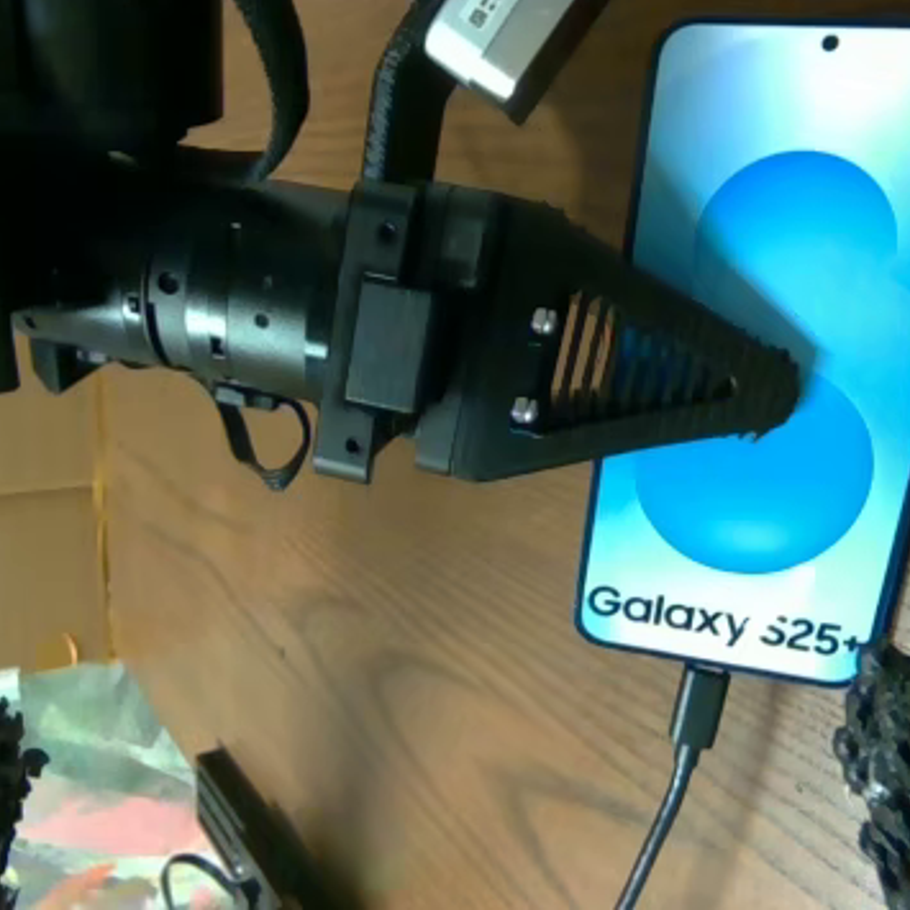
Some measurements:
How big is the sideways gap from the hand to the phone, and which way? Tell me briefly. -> For the phone: 3.9 inches to the right.
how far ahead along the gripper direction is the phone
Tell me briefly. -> 5.2 inches more.
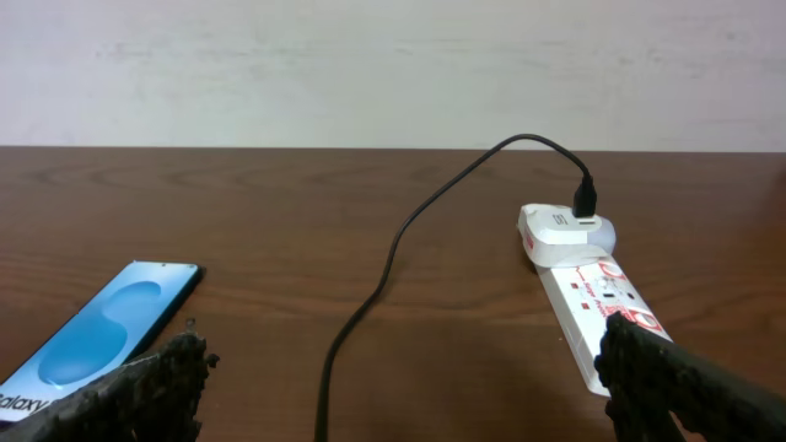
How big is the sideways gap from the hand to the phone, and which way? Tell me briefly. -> For the phone: 8.3 inches to the left.
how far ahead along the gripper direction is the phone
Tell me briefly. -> 6.3 inches more.
